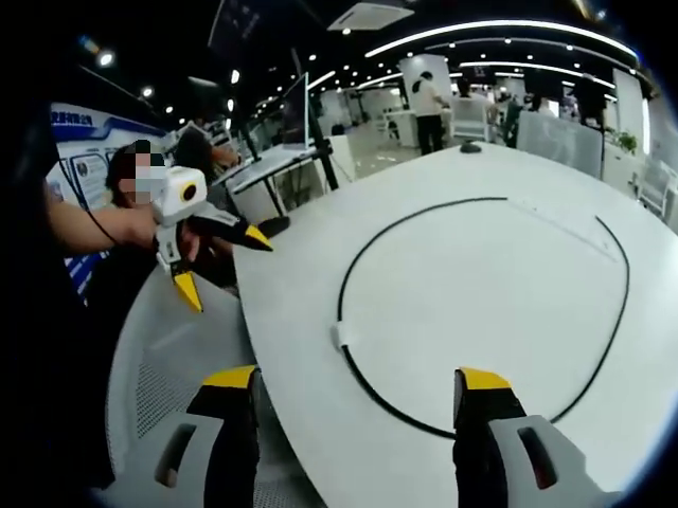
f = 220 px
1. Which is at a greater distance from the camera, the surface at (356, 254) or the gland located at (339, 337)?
It would be the surface at (356, 254).
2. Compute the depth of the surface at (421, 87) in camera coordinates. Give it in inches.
Approximately 89.9 inches.
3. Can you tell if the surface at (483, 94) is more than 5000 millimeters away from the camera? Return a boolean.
False
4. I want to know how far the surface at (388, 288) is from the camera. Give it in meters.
Maybe 0.316 meters.
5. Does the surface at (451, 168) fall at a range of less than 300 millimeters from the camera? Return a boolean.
False
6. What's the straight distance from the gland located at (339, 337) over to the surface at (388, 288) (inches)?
Straight line: 4.1 inches.
